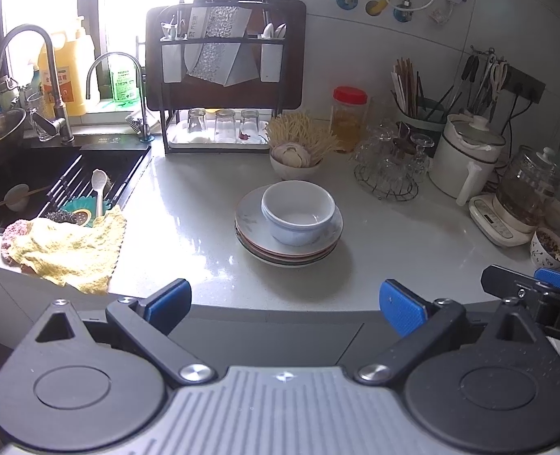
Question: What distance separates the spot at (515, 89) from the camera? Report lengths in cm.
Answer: 72.1 cm.

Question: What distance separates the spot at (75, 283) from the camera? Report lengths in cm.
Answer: 41.8 cm.

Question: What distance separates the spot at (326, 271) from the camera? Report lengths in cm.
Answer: 51.0 cm.

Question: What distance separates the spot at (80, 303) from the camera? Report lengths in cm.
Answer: 43.4 cm.

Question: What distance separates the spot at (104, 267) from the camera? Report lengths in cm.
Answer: 45.8 cm.

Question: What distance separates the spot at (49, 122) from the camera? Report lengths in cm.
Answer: 64.4 cm.

